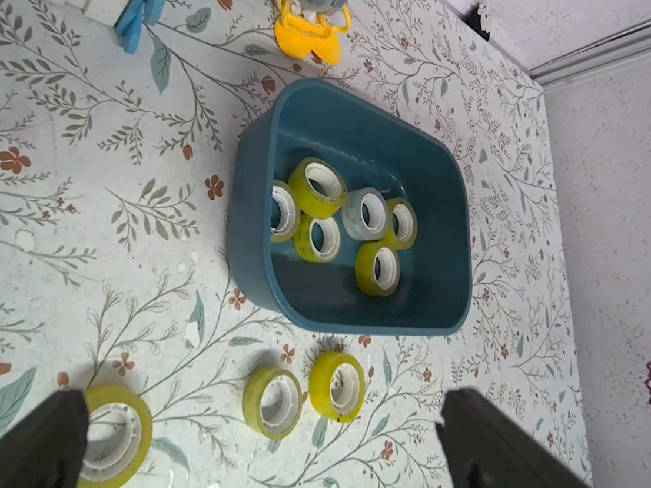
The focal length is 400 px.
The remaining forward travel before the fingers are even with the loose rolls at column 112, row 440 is 8.0 cm.
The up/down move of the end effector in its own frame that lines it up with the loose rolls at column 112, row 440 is 13.7 cm down.
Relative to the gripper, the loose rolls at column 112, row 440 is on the left.
